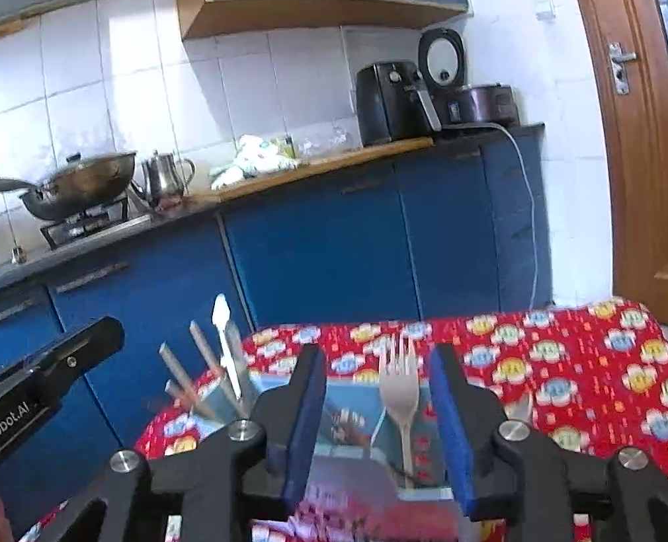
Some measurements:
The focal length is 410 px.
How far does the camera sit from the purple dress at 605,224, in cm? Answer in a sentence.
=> This image doesn't seem to have a purple dress in it.
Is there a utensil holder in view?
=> Yes
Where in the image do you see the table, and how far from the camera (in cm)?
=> 605,388, 30.4 cm
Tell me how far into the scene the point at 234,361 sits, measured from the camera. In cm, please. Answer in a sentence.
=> I'd say 29.6 cm.
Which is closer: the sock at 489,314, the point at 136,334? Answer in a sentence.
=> I can't see the sock here.
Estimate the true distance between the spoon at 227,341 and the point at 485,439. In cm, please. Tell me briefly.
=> Around 25.0 cm, point to point.
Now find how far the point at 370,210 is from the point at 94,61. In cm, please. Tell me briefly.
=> Around 97.9 cm.
